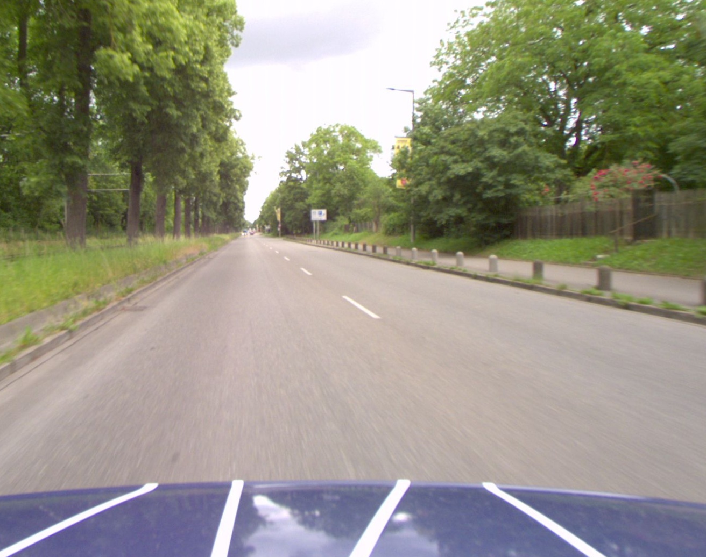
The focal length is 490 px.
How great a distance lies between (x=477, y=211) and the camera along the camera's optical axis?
25.8m

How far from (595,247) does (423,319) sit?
41.0ft

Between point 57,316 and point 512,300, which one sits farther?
point 512,300

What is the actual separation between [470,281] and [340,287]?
4616 mm

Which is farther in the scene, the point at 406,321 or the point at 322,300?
the point at 322,300

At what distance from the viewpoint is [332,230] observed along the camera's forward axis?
7604 cm

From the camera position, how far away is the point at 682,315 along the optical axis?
393 inches

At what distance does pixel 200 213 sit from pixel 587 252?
1564 inches

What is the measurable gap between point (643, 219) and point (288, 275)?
473 inches

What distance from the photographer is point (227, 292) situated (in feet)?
43.4

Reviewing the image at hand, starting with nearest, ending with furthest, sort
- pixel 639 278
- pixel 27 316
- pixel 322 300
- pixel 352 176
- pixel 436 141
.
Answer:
1. pixel 27 316
2. pixel 322 300
3. pixel 639 278
4. pixel 436 141
5. pixel 352 176

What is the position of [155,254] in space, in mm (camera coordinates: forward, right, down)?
(18208, -7877, -909)

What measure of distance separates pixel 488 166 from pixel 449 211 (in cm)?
268

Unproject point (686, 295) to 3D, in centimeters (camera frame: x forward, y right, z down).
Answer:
(1266, 689, 28)

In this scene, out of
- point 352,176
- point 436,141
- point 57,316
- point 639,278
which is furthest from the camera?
point 352,176

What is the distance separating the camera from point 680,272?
50.5 feet

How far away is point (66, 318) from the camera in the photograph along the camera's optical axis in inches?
301

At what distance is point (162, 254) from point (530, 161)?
17.2m

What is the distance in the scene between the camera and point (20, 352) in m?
5.46

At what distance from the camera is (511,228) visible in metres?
26.1

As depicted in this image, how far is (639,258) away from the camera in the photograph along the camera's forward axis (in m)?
17.3

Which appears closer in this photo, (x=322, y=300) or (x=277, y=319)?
(x=277, y=319)

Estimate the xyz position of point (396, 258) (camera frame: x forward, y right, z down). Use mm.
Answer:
(25404, 1833, -1016)
